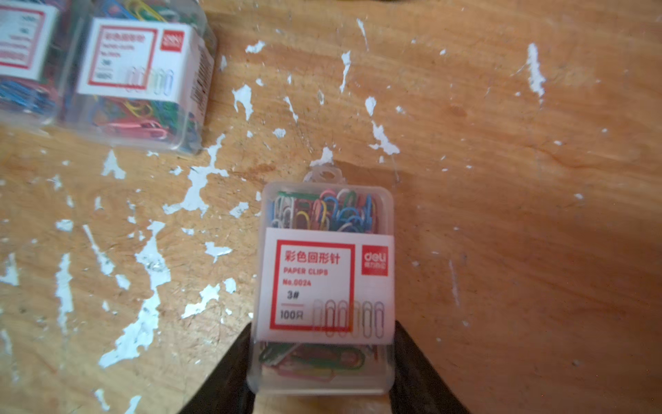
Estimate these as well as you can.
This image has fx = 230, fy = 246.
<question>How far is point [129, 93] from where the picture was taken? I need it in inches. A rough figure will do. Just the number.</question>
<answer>4</answer>
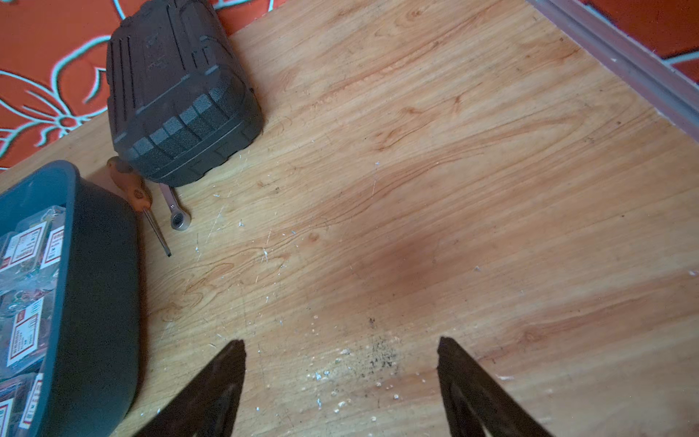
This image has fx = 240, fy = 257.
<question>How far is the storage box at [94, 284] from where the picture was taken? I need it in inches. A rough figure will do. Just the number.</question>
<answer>8</answer>
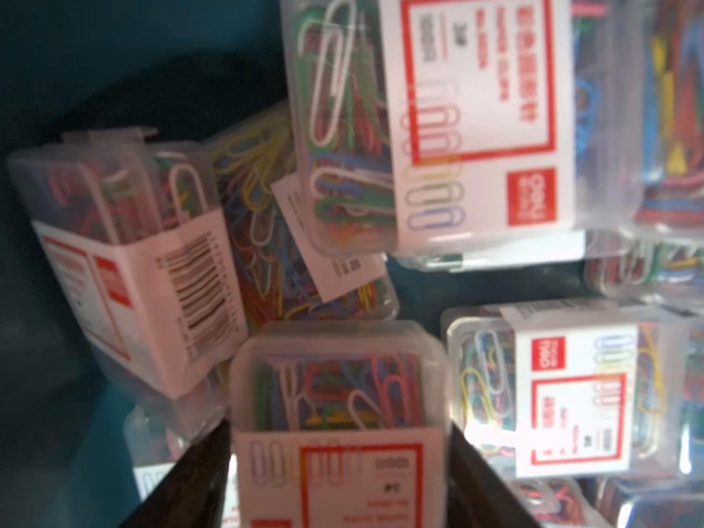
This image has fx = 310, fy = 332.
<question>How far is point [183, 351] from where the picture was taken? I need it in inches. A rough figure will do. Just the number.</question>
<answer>3</answer>
